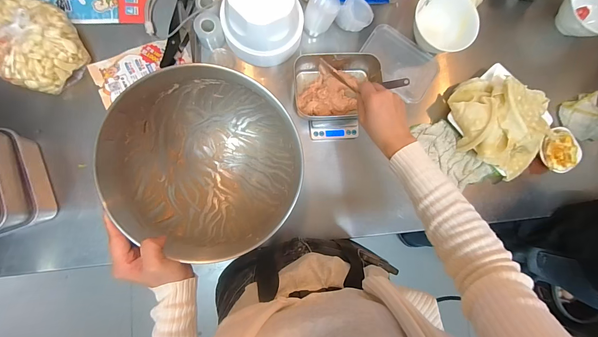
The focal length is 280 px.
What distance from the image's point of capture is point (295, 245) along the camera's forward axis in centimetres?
49.7

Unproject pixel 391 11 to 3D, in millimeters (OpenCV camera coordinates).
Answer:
(240, -406, 729)

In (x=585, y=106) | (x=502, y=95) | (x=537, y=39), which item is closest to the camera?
(x=502, y=95)

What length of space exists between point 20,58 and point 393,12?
2.644 feet

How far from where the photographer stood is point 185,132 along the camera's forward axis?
1.764 ft

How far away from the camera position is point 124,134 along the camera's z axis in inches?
15.85

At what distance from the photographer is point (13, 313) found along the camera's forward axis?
4.446ft

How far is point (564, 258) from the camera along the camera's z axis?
24.85 inches

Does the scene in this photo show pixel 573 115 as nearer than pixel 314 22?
No

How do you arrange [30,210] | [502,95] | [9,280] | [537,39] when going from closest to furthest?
1. [30,210]
2. [502,95]
3. [537,39]
4. [9,280]

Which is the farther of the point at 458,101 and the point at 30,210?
the point at 458,101

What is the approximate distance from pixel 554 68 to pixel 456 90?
1.488 feet

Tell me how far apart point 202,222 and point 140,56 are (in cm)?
38.3

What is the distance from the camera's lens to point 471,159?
0.644 meters

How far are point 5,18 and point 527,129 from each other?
104.9cm

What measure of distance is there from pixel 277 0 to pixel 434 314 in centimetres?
59.1

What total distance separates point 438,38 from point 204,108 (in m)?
0.561

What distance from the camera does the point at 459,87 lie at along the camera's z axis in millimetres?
636

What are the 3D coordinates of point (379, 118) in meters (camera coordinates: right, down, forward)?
(0.121, -0.075, 0.425)

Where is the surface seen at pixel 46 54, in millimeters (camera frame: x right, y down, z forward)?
(-470, -212, 538)

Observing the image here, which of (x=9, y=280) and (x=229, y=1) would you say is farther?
(x=9, y=280)

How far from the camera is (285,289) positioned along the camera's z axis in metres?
0.402

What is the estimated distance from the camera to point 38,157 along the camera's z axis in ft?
1.796
